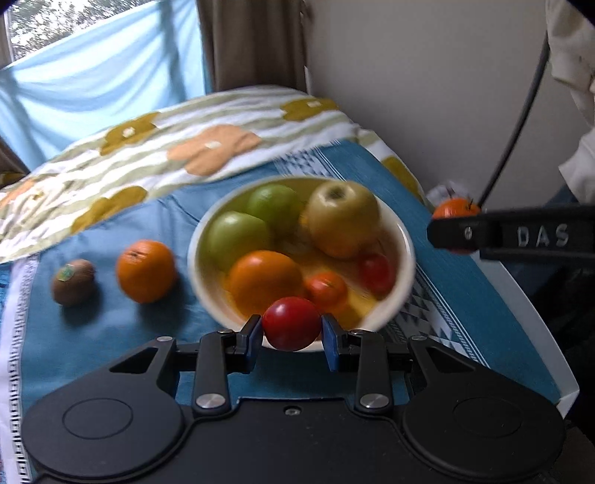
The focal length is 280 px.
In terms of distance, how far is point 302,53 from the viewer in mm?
1160

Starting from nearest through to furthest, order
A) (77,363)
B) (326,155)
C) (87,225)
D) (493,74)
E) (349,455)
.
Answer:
(349,455) < (77,363) < (326,155) < (493,74) < (87,225)

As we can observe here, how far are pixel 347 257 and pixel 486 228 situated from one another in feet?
0.54

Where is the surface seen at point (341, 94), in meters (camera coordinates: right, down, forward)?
(0.223, -0.751, 1.101)

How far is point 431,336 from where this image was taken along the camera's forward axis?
0.22 metres

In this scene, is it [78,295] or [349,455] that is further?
[78,295]

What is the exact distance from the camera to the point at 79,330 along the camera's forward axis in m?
0.22

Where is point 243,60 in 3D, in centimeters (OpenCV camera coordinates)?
(-25.5, -101.2, 113.9)

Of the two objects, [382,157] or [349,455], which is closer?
[349,455]

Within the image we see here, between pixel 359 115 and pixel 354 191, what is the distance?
40.21 inches

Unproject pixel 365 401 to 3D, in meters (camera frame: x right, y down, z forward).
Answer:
(0.018, 0.036, 0.062)

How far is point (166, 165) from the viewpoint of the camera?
29.00 inches

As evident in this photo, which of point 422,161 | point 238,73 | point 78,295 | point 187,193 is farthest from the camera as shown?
point 238,73

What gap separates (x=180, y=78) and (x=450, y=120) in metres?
1.35

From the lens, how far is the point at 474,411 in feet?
0.16

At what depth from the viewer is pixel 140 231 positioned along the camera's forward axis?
30.8 centimetres

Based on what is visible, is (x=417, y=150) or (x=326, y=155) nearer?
(x=326, y=155)

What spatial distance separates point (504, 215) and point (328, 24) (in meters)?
1.33

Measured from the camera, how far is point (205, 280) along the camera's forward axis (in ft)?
0.75

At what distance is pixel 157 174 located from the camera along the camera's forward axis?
715mm

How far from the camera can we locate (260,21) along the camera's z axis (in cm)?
100.5
